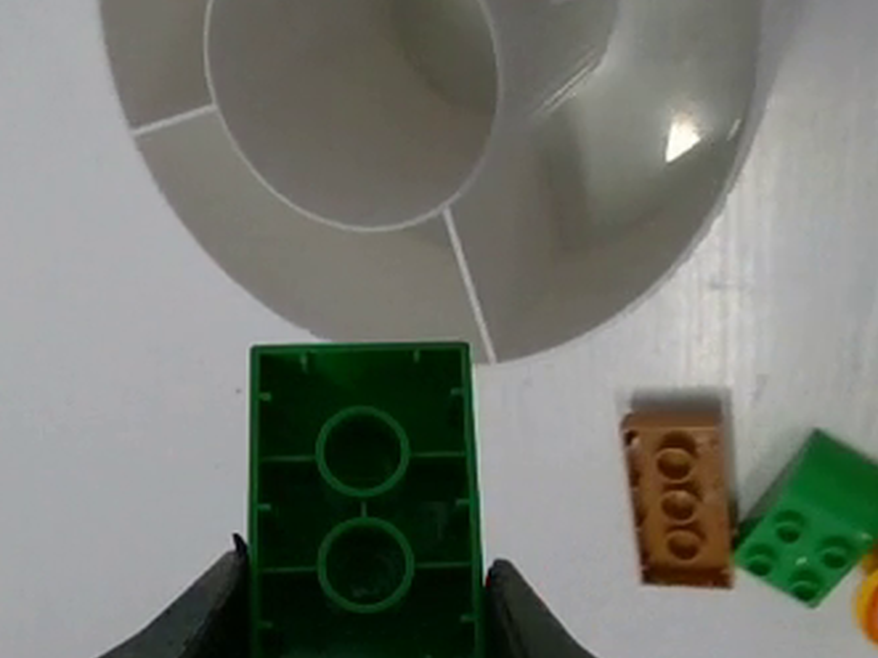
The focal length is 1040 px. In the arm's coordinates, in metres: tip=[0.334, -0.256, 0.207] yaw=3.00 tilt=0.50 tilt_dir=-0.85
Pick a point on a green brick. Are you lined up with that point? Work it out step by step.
Green brick: at (362, 508)
Spot straight below the gripper: (371, 578)
Gap right in the image ≈ -0.002 m
Gap up in the image ≈ 0.011 m
Image right, in the arm's axes = (cos(yaw), sin(yaw)) = (cos(3.00), sin(3.00)) = (-0.990, 0.141)
Image up, in the arm's axes = (-sin(yaw), cos(yaw)) = (-0.141, -0.990)
Move = gap right · image right + gap up · image up = -0.002 · (-0.990, 0.141) + 0.011 · (-0.141, -0.990) = (0.000, -0.011) m
Goal = tip + move = (0.334, -0.256) + (0.000, -0.011) = (0.334, -0.267) m
Distance to move = √(0.000² + (-0.011)²) = 0.011 m
Lined up (within 0.02 m)? 0.011 < 0.02, so yes
